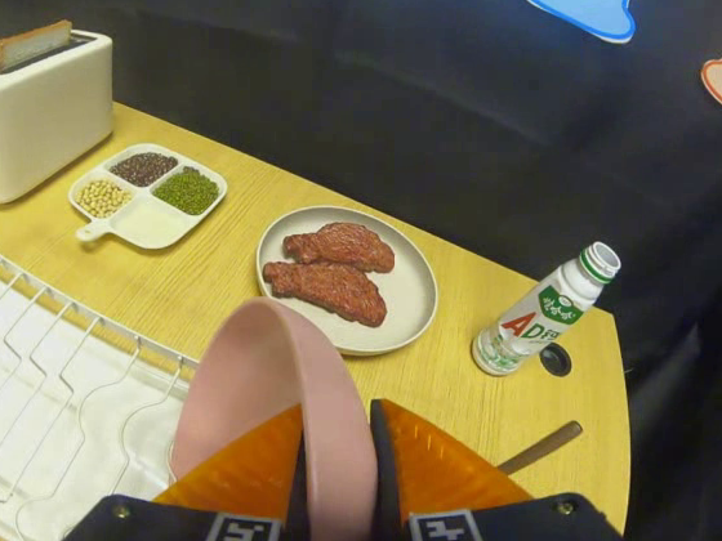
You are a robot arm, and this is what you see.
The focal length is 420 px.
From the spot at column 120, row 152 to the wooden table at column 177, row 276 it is 10.0 inches.
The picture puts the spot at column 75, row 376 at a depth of 11.8 inches.
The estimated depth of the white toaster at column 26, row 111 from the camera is 12.6 inches.
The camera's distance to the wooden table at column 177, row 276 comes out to 16.4 inches.
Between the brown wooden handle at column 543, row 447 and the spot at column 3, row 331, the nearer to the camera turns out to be the brown wooden handle at column 543, row 447.
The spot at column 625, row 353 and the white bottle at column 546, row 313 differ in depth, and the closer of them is the white bottle at column 546, row 313.
